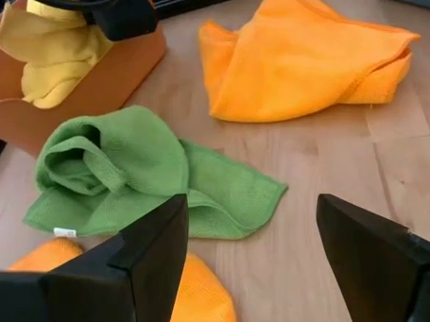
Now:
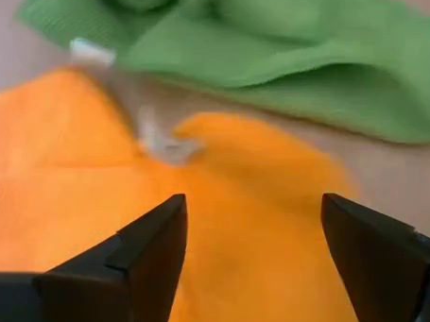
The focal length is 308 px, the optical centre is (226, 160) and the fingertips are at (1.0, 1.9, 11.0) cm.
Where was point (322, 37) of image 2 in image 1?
[187, 190]
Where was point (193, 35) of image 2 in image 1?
[120, 205]
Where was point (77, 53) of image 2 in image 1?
[57, 233]
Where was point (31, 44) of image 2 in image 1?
[31, 231]
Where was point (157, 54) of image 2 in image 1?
[102, 221]
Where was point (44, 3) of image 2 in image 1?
[38, 210]
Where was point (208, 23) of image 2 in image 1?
[128, 195]
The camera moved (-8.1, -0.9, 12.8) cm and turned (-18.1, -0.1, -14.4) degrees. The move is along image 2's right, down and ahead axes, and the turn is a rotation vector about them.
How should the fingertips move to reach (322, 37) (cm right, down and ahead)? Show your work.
In image 1: (187, 190)
Lens distortion: small
With the camera's turn undone = (187, 190) rotated by (18.1, 0.1, 14.4) degrees = (193, 82)
Disparity in x = 193 − 322 = -129 px
Pixels from centre = 193 − 226 = -33 px
Depth = (focal length × move right − pixels from centre × move ahead) / disparity = (308 × (-8.1) − (-33) × 12.8) / (-129) = (-2494.8 − (-422.4)) / (-129) = -2072.4 / (-129) = 16.1 cm
Right of the camera = (x − centre x) × depth / focal length = (322 − 226) × 16.1 / 308 = 5.0 cm
Down from the camera = (y − centre y) × depth / focal length = (37 − 160) × 16.1 / 308 = -6.4 cm
From the fingertips = (right, down, depth) − fingertips = (5.0, -6.4, 16.1) − (1.0, 1.9, 11.0) = (4.0, -8.3, 5.1) cm
If I closed now, would that point be between the fingertips? no
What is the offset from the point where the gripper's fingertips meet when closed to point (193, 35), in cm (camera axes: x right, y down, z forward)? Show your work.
In image 1: (120, 205)
Lens distortion: small
With the camera's turn undone = (120, 205) rotated by (18.1, 0.1, 14.4) degrees = (123, 79)
Disparity in x = 123 − 193 = -70 px
Pixels from centre = 123 − 226 = -103 px
Depth = (focal length × move right − pixels from centre × move ahead) / disparity = (308 × (-8.1) − (-103) × 12.8) / (-70) = (-2494.8 − (-1318.4)) / (-70) = -1176.4 / (-70) = 16.8 cm
Right of the camera = (x − centre x) × depth / focal length = (193 − 226) × 16.8 / 308 = -1.8 cm
Down from the camera = (y − centre y) × depth / focal length = (35 − 160) × 16.8 / 308 = -6.8 cm
From the fingertips = (right, down, depth) − fingertips = (-1.8, -6.8, 16.8) − (1.0, 1.9, 11.0) = (-2.8, -8.7, 5.8) cm
If I closed now, would that point be between the fingertips? no
